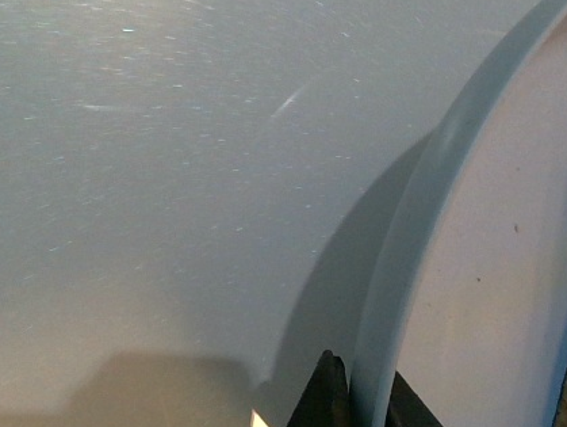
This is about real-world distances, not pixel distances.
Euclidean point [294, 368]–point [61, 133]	9.5 centimetres.
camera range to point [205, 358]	15.9 centimetres.
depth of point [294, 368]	16.6 centimetres.
